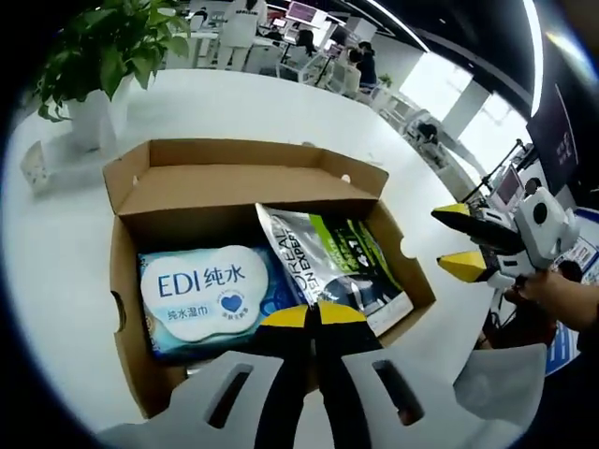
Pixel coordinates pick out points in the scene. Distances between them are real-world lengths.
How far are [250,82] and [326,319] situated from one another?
779 millimetres

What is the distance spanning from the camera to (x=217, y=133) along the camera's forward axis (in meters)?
0.34

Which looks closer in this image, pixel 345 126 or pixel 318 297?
pixel 318 297

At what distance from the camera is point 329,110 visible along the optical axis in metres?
0.67

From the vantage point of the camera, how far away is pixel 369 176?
0.27 metres

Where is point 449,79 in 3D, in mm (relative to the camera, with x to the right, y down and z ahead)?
(3651, -3555, 3155)

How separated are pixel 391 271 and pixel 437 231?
0.34 meters

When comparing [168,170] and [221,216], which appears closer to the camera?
[221,216]

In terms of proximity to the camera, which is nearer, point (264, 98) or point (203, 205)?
point (203, 205)

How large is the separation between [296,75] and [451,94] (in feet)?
13.59

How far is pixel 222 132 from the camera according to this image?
1.151 feet

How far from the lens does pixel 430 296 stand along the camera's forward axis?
0.18 meters

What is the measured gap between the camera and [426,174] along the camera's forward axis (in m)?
0.70

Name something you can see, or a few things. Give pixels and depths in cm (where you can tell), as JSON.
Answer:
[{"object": "white table", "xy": [56, 271]}, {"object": "open box", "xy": [168, 234], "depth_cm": 14.3}, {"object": "blue wipes pack", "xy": [201, 295], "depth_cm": 12.8}]

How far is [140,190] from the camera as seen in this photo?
5.74 inches

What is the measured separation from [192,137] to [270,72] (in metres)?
2.75

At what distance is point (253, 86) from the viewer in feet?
1.89

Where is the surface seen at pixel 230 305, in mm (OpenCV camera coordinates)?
(-59, 67, 132)
